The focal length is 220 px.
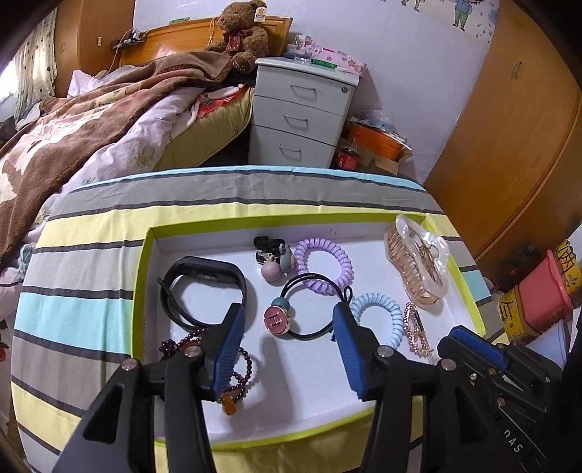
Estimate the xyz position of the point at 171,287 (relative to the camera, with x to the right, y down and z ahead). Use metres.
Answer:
(-0.090, 0.029, 0.155)

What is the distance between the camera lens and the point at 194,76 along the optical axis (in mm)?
603

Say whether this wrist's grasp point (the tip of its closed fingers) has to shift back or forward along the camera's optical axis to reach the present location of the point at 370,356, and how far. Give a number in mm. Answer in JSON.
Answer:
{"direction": "back", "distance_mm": 56}

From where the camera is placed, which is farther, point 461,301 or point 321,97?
point 321,97

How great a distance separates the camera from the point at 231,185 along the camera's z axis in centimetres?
23.7

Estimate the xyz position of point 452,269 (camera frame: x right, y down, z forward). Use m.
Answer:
(0.172, 0.020, 0.187)

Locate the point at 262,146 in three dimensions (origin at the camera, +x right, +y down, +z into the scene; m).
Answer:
(-0.115, -0.474, 0.935)

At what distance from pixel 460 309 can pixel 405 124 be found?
4.145ft

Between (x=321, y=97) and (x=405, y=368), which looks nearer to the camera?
(x=405, y=368)

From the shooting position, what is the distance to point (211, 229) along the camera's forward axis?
0.168m

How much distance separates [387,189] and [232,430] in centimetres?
33.2

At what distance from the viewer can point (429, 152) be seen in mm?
1084

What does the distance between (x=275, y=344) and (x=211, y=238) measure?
95 millimetres

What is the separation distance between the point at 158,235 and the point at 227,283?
0.067 m

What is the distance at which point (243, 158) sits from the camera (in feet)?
3.483

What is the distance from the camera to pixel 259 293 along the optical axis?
0.167 m

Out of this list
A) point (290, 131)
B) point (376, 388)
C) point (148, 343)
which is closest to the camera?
point (376, 388)

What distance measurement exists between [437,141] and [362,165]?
0.567 metres

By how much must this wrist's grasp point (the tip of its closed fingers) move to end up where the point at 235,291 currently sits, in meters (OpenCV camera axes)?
(-0.039, -0.004, 0.034)

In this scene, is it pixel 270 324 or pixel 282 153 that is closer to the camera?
pixel 270 324

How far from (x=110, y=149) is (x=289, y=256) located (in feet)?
1.573

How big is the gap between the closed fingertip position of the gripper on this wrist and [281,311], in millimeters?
18

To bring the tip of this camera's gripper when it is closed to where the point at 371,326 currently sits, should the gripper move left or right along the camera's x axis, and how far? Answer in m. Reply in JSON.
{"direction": "right", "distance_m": 0.068}

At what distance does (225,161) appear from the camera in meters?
1.050

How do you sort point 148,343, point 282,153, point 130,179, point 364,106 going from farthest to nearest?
point 364,106
point 282,153
point 130,179
point 148,343

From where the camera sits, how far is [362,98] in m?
0.992

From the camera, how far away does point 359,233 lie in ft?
0.708
